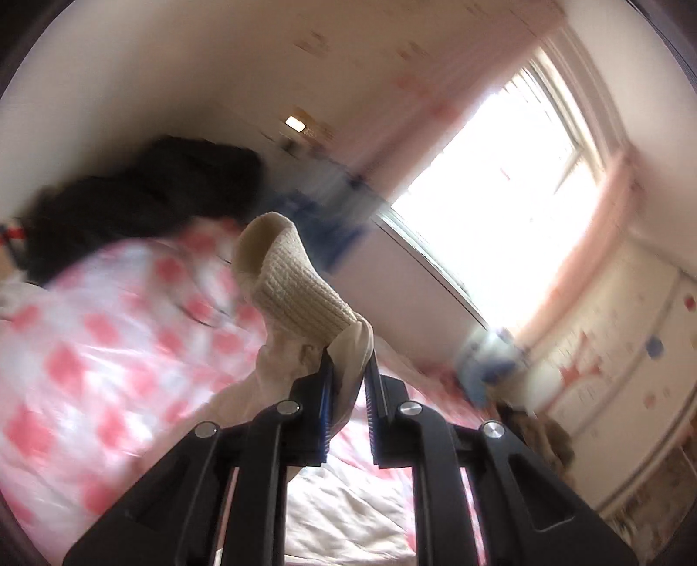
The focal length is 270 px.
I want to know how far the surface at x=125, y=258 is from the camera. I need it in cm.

35.0cm.

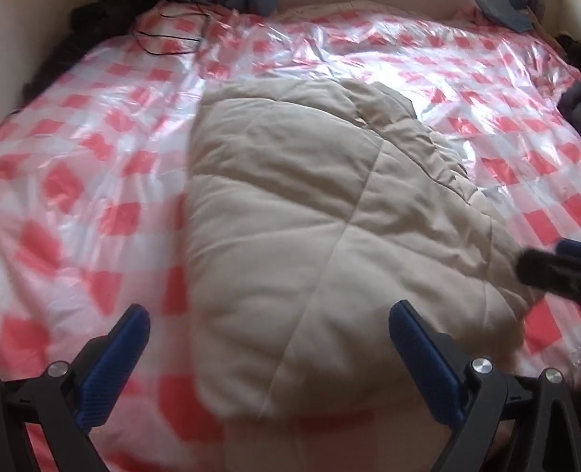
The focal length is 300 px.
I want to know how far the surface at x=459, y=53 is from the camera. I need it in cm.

65.8cm.

